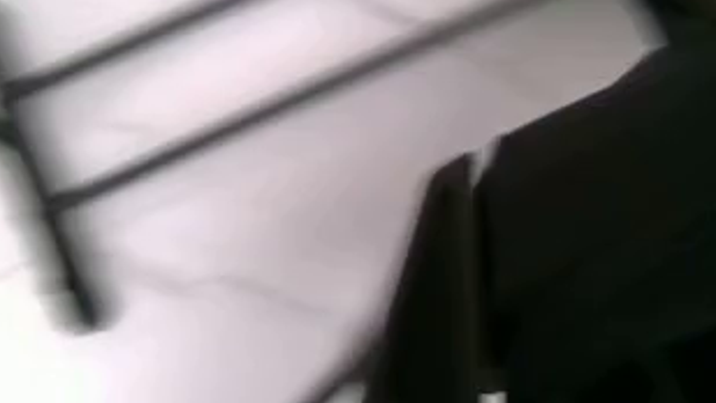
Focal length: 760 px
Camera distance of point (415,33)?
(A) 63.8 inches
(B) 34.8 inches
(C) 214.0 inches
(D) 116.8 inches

B

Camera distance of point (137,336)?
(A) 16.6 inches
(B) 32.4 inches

B

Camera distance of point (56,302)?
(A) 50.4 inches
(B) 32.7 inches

B

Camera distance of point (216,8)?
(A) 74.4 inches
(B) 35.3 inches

B

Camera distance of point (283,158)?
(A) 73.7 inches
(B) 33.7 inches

B

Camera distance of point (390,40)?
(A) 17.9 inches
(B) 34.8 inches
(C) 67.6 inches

B

